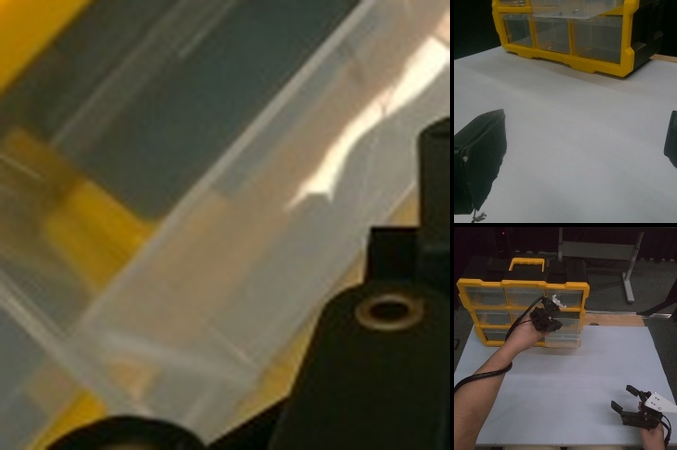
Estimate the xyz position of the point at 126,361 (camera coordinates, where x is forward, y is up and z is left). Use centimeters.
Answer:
(11.7, -1.8, 1.2)

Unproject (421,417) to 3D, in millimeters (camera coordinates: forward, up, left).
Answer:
(60, -14, -15)

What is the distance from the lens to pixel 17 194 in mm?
180

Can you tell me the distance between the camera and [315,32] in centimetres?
20.2

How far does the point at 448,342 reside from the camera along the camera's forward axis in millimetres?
68

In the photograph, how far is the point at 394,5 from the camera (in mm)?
115

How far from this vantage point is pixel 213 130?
20.2 cm

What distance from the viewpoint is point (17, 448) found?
0.610 feet

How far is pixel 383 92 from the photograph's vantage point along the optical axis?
13.2cm

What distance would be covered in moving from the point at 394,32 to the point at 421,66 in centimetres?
1.8

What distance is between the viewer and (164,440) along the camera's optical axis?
6.7cm

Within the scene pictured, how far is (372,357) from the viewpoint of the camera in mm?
68

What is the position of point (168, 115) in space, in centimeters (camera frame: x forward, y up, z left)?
(20.8, 2.7, 1.3)
